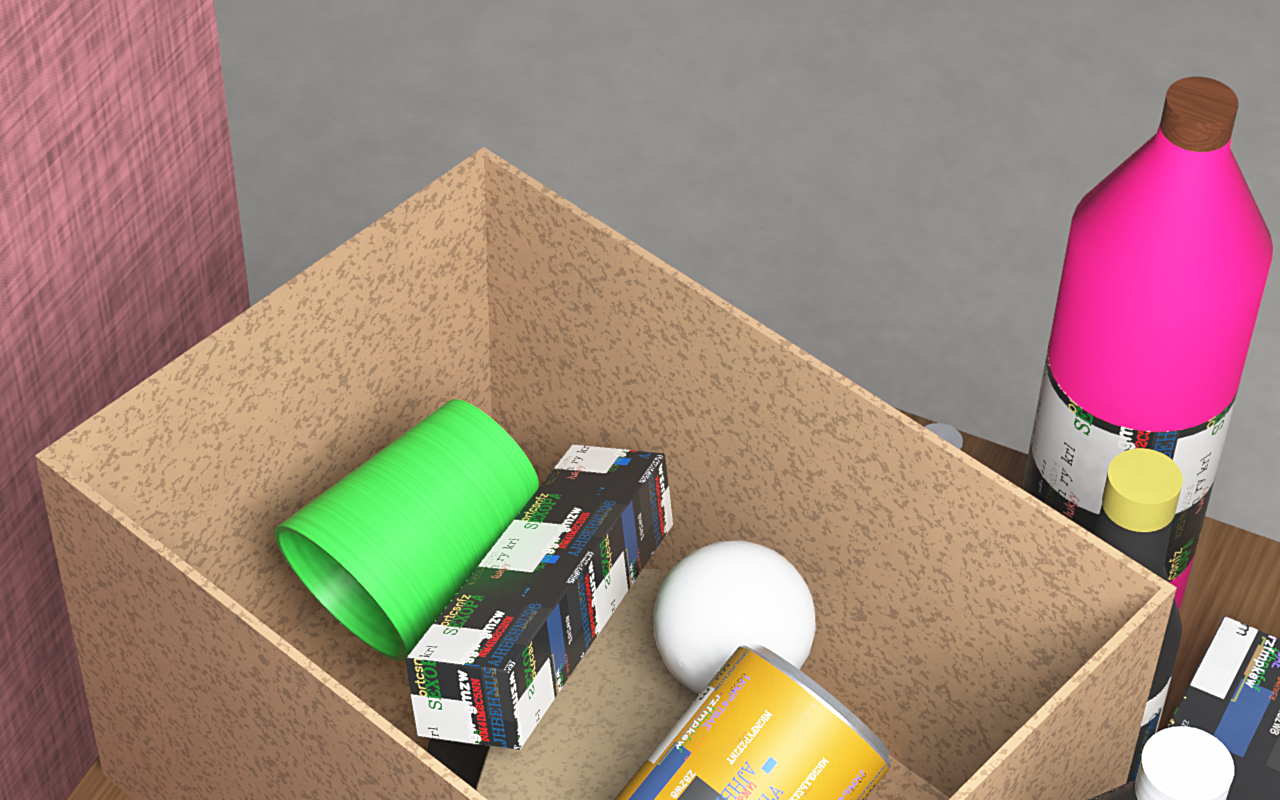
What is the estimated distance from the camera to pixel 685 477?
1261mm

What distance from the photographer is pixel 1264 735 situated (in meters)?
1.200

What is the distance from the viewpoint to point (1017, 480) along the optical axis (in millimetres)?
1395

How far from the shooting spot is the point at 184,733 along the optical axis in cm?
115.5

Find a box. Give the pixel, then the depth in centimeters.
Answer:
(539, 598), 111.5 centimeters

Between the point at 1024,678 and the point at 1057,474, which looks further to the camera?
the point at 1057,474

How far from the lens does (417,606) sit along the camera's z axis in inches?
45.05

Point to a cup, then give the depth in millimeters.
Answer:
(409, 526), 1143 millimeters

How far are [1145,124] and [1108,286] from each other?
1.484 meters

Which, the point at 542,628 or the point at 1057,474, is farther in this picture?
the point at 1057,474

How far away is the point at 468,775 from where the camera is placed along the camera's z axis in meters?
1.226

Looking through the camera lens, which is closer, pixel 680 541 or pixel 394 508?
pixel 394 508

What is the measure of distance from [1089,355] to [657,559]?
247 mm

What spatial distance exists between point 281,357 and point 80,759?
1.738 ft

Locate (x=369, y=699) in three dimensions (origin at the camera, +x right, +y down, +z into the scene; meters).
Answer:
(-0.129, 0.142, 1.287)

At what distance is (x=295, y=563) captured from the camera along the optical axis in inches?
46.86

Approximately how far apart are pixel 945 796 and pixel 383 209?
53.07 inches

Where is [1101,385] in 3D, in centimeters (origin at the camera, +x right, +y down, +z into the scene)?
(20.5, -0.6, 120.0)

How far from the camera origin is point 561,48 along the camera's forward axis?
2662mm
